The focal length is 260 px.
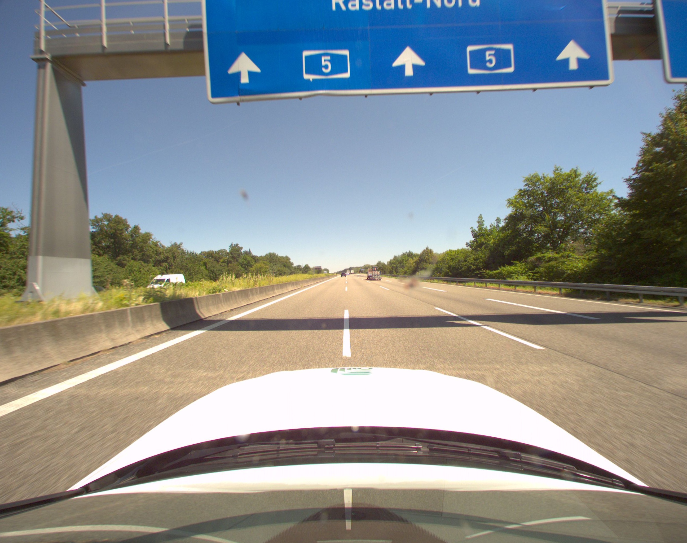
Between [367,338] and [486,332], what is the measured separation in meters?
2.95

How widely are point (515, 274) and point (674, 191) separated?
11.1 m

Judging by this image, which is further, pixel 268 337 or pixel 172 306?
pixel 172 306

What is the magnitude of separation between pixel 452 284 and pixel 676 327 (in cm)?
2229

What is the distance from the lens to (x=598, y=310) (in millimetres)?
9399

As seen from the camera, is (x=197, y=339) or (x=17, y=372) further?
(x=197, y=339)

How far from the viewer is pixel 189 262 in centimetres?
6444

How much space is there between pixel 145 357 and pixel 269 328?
292cm

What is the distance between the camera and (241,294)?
12354 mm

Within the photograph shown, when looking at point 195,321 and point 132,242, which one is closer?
point 195,321

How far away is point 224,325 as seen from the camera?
758 cm

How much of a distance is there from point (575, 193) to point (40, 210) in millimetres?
31359

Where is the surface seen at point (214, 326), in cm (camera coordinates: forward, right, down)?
(760, -396, 165)

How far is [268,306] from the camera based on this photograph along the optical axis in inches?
474

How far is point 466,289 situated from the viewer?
2108cm

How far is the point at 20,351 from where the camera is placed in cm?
395

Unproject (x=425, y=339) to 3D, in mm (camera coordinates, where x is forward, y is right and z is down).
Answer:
(5759, 1738, 1540)

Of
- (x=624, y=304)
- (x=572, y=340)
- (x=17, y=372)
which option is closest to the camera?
(x=17, y=372)

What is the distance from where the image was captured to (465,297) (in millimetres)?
14935

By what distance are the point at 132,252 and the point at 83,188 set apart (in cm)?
6566

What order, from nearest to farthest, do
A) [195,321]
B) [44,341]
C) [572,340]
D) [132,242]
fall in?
1. [44,341]
2. [572,340]
3. [195,321]
4. [132,242]

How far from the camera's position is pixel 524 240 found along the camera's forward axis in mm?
25275

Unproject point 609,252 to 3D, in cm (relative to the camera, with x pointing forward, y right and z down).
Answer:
(1434, 1454, -95)
